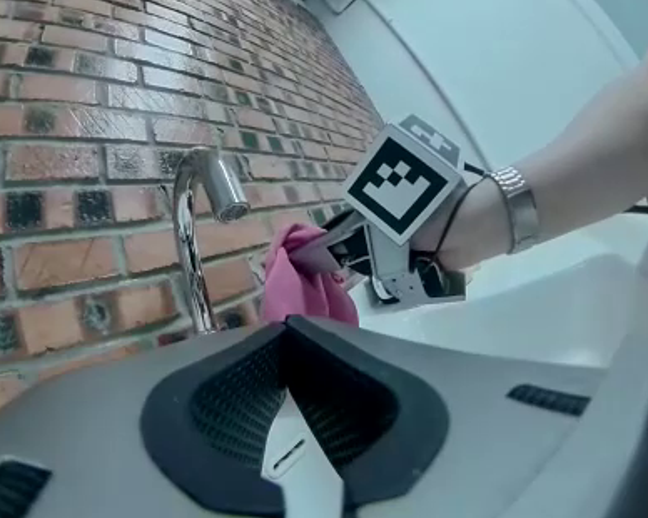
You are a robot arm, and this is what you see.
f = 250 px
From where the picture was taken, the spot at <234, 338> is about 9.4 centimetres away.
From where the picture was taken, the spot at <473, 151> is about 116.0 centimetres away.
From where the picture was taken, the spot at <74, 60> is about 17.8 centimetres away.
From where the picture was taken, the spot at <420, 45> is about 107.9 centimetres away.
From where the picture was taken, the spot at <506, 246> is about 18.9 centimetres away.
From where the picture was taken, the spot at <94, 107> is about 21.2 centimetres away.
